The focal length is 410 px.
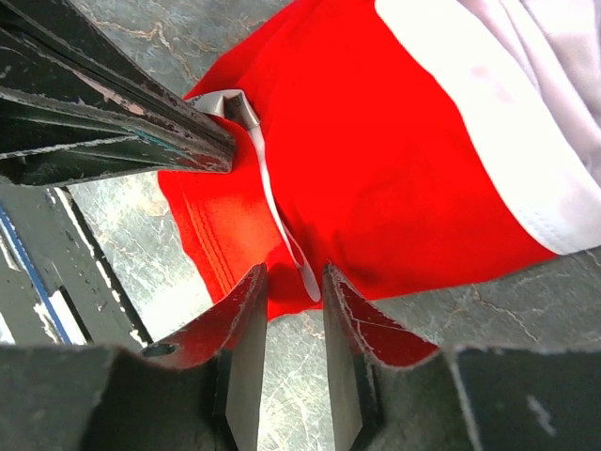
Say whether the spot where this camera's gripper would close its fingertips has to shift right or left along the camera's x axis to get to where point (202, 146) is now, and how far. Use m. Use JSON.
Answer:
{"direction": "left", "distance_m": 0.033}

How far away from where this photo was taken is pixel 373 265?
0.471 ft

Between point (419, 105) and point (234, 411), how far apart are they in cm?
10.1

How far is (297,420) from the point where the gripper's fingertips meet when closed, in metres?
0.077

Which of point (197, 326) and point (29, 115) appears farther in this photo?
point (29, 115)

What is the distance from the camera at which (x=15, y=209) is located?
269mm

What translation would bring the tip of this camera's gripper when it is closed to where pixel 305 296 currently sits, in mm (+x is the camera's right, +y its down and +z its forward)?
(4, 10, 7)

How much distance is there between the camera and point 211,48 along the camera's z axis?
0.179m

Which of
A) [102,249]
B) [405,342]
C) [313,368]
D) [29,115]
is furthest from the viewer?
[102,249]

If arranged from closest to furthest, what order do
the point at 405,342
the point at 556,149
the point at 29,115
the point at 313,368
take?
1. the point at 405,342
2. the point at 556,149
3. the point at 29,115
4. the point at 313,368

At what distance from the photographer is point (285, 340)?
0.589 feet

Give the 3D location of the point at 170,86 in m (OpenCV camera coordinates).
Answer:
(-0.062, -0.066, 0.193)

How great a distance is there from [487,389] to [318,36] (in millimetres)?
126

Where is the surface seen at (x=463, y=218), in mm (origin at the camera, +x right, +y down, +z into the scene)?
(51, -2, 127)

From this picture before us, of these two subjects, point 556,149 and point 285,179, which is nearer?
point 556,149

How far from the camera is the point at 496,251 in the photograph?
0.126 m

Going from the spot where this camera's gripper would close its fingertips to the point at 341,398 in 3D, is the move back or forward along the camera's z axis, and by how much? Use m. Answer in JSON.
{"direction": "back", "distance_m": 0.062}

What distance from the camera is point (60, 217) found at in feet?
0.811

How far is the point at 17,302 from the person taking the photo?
27.4 centimetres

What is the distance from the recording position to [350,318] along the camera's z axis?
3.64 inches

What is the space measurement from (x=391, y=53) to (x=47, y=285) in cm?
25.3

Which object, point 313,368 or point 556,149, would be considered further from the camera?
point 313,368

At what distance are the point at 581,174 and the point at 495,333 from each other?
0.201 ft

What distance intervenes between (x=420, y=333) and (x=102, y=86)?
0.439 feet

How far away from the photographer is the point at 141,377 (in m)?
0.040

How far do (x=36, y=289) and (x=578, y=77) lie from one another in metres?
0.302

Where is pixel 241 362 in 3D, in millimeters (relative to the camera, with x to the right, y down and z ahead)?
(-12, 27, 80)
